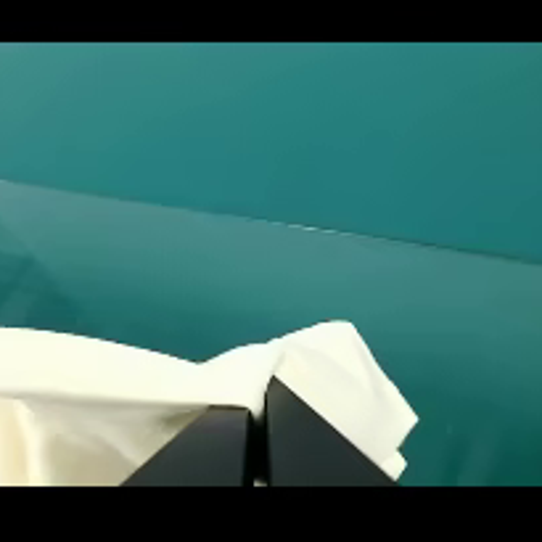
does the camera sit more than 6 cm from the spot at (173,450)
yep
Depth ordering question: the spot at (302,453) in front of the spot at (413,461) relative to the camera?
yep
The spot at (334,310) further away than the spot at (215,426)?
yep
